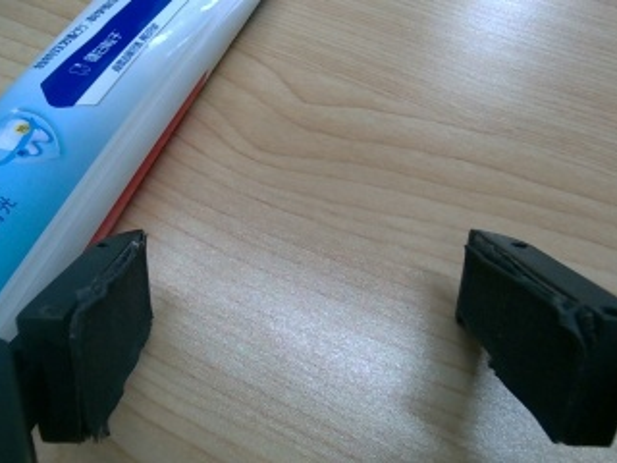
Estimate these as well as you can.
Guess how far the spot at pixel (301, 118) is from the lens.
Roughly 13.7 centimetres
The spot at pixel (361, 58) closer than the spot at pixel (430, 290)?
No
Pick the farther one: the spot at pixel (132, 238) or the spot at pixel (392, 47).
The spot at pixel (392, 47)
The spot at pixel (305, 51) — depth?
Roughly 15.3 centimetres
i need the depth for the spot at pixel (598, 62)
Roughly 15.9 centimetres
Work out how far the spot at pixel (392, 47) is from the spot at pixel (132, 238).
Roughly 12.0 centimetres
